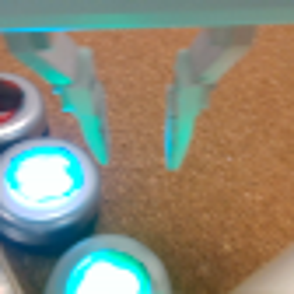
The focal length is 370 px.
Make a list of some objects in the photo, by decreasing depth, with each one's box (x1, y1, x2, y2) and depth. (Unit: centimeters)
- silver round container: [0, 74, 49, 150]; 25.3 cm
- silver round container: [0, 140, 102, 245]; 21.9 cm
- silver round container: [46, 234, 172, 294]; 19.2 cm

